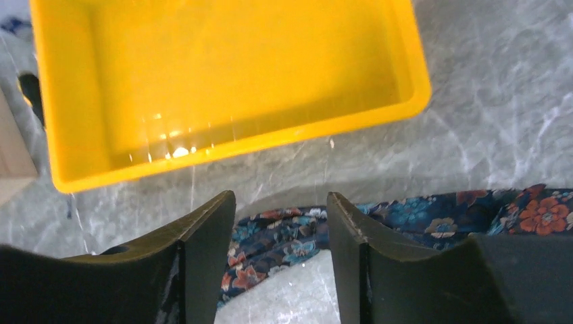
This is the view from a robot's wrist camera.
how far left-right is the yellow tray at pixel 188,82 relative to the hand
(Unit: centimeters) Left 11.3 cm
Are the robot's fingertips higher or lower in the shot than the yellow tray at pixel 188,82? Lower
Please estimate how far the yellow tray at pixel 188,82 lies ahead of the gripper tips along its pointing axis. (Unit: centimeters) 19.9 cm
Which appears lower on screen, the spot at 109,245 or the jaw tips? The spot at 109,245
